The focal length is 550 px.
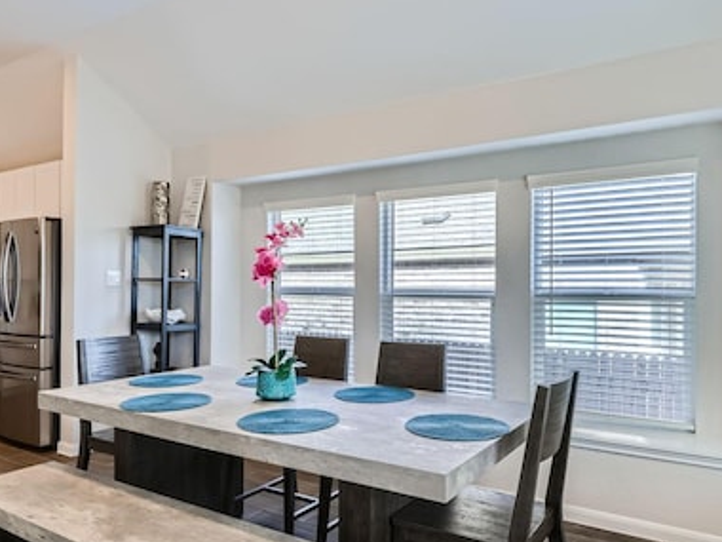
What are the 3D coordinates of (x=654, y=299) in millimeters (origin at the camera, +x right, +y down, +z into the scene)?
(1634, 160, 2972)

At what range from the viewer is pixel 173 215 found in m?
4.89

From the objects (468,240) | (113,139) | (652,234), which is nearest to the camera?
(652,234)

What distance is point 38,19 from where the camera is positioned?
12.7 feet

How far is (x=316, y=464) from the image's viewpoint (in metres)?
1.73

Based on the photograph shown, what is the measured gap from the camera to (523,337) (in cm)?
340

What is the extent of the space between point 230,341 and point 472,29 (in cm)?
318

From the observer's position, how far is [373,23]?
322 cm

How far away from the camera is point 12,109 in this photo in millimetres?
5162

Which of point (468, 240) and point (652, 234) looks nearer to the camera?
point (652, 234)

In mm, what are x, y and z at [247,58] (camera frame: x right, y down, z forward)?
(-746, -1417, 3773)

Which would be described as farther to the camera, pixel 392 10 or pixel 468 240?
pixel 468 240

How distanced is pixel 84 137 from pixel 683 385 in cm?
440

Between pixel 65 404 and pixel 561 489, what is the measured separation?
212 cm

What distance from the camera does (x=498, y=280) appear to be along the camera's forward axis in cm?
351

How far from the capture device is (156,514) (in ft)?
6.65

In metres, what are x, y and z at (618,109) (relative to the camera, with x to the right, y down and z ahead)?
(1.37, -0.86, 2.89)

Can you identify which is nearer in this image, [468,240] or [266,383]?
[266,383]

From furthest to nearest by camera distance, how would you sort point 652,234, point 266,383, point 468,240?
point 468,240, point 652,234, point 266,383

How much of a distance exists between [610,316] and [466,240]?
1042mm

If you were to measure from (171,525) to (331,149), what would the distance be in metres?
2.76

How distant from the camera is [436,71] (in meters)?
3.37

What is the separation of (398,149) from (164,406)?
7.23ft
